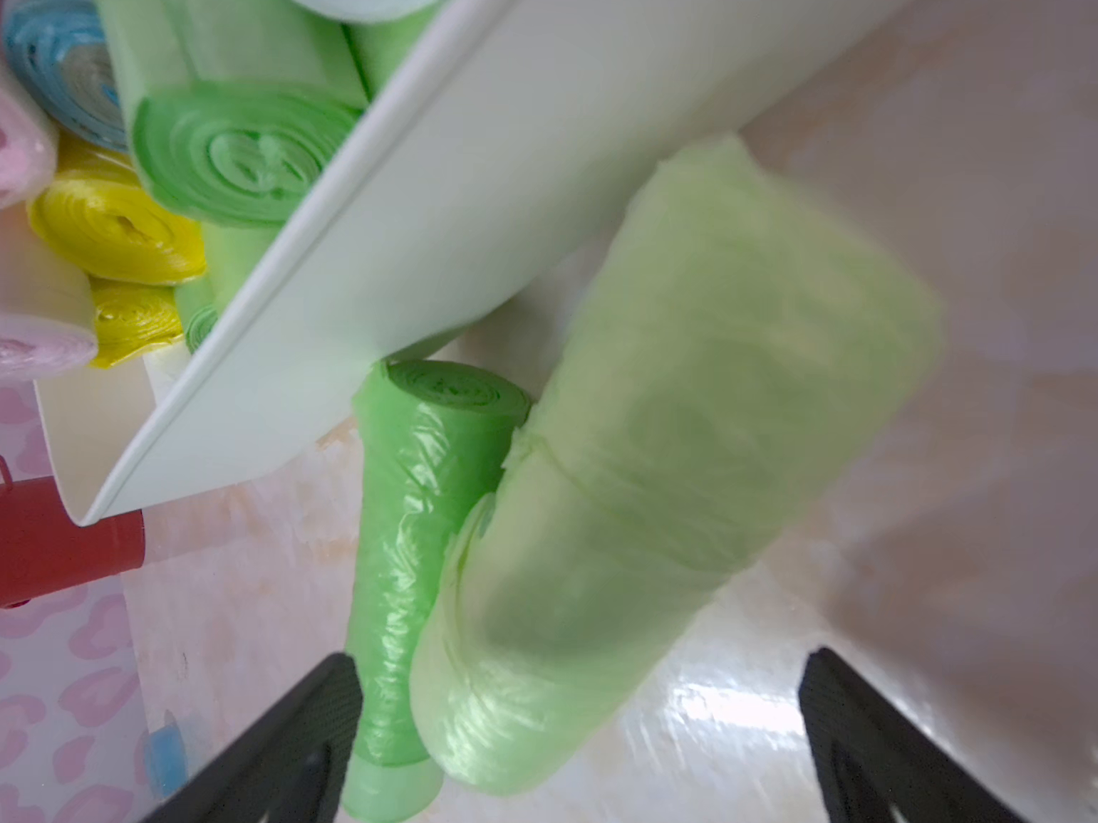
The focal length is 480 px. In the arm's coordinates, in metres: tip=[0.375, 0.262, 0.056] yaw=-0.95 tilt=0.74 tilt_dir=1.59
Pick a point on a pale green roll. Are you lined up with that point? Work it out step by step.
Pale green roll: pixel (669, 451)
Spot straight below the gripper: (573, 680)
Gap right in the image ≈ 0.023 m
Gap up in the image ≈ 0.045 m
Image right, in the arm's axes = (cos(yaw), sin(yaw)) = (cos(-0.95), sin(-0.95)) = (0.582, -0.813)
Image up, in the arm's axes = (-sin(yaw), cos(yaw)) = (0.813, 0.582)
Move = gap right × image right + gap up × image up = 0.023 × (0.582, -0.813) + 0.045 × (0.813, 0.582) = (0.050, 0.007) m
Goal = tip + move = (0.375, 0.262) + (0.050, 0.007) = (0.425, 0.269) m
Length of the move = √(0.050² + 0.007²) = 0.050 m
Lined up (within 0.02 m)? 0.050 ≥ 0.02, so no
